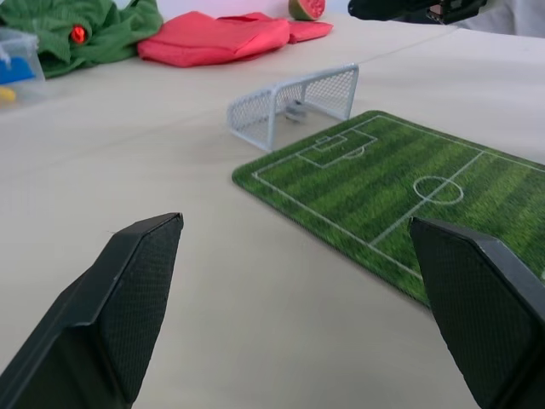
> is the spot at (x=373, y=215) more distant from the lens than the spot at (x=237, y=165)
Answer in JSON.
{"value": false}
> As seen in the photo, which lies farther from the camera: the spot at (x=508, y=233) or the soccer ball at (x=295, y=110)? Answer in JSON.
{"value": "soccer ball at (x=295, y=110)"}
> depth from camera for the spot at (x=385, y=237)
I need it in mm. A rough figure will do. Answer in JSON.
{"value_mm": 196}
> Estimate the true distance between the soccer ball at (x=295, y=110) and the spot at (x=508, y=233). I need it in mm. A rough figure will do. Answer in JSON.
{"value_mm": 229}
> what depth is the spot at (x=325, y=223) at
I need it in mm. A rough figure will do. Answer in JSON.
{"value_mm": 206}
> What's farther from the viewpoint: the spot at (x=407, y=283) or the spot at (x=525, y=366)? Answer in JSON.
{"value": "spot at (x=407, y=283)"}
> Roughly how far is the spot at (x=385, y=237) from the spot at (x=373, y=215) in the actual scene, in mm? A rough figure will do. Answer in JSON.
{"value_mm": 21}
